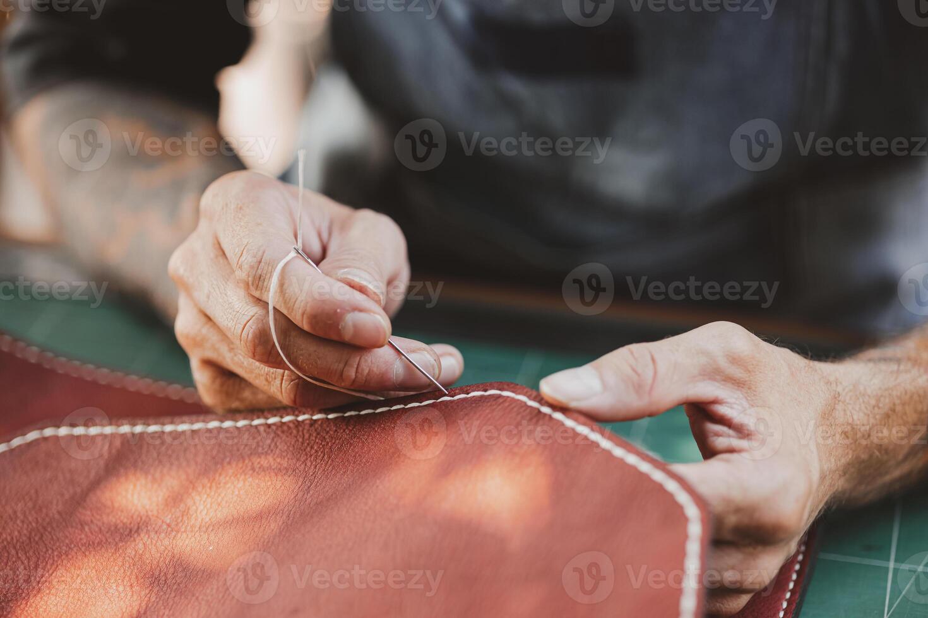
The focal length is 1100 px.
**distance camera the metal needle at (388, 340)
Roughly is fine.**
31cm

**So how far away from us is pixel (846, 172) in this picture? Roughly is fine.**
45cm

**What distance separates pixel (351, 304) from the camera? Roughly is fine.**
30cm

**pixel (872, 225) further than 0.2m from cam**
Yes

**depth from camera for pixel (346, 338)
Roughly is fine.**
30cm

